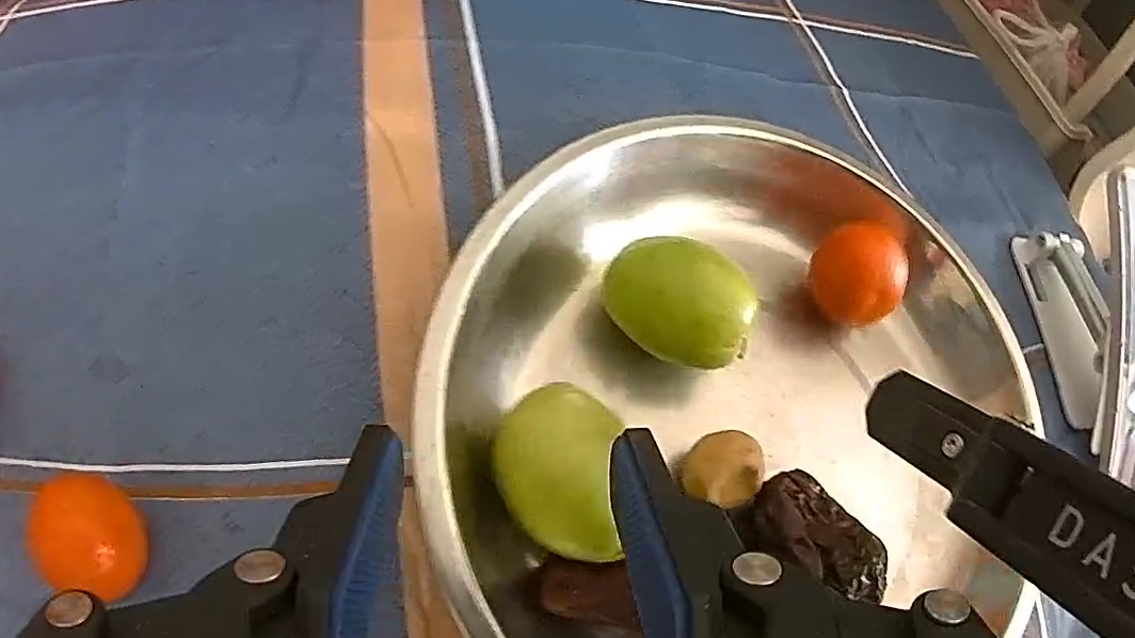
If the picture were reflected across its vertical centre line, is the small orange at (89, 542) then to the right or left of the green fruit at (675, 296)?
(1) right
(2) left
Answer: (1) right
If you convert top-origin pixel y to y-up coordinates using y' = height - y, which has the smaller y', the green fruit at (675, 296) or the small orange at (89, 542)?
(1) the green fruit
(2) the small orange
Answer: (2) the small orange
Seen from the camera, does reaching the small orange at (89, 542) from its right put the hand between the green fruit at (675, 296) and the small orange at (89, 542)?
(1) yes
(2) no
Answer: (1) yes
